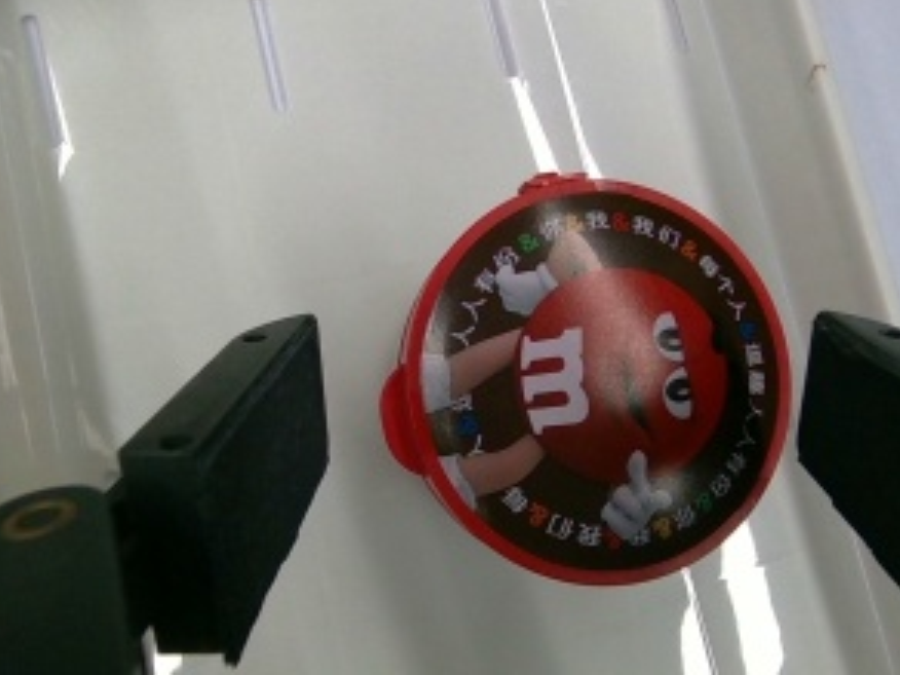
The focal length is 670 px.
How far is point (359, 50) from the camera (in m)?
0.185
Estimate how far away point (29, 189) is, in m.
0.163
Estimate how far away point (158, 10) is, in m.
0.175
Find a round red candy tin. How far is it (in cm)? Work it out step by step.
Location: (584, 405)
Endpoints: (456, 242), (738, 523)
Size in pixels = √((738 − 456)² + (523 − 242)²) = 398 px
Physical size ≈ 6.4 cm
Distance from the camera = focal length × physical size / size in pixels = 670 × 6.4 / 398 = 10.8 cm
